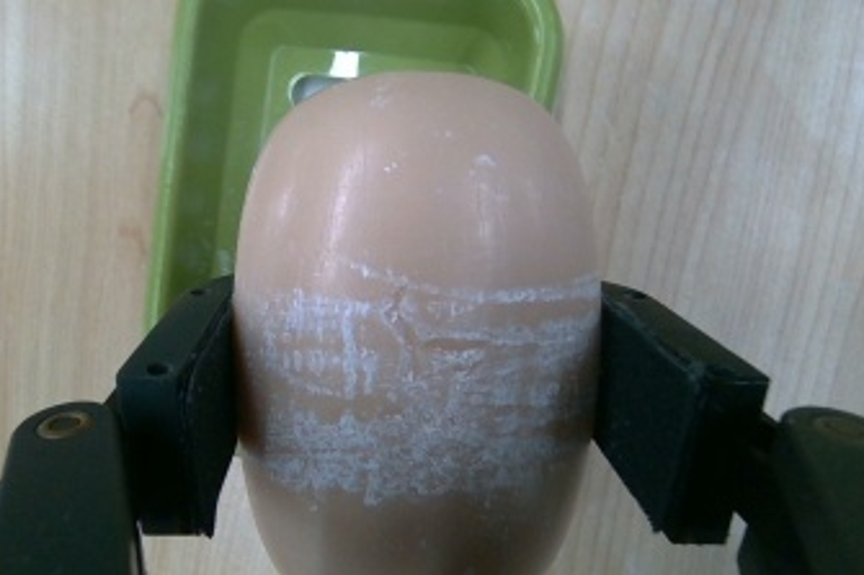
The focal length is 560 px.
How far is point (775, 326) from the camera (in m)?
0.154
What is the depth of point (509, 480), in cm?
7.1
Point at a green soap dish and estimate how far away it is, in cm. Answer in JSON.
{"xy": [264, 50], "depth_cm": 15.0}
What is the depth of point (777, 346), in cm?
15.5
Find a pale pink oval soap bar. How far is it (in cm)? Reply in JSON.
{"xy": [416, 302], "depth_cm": 6.5}
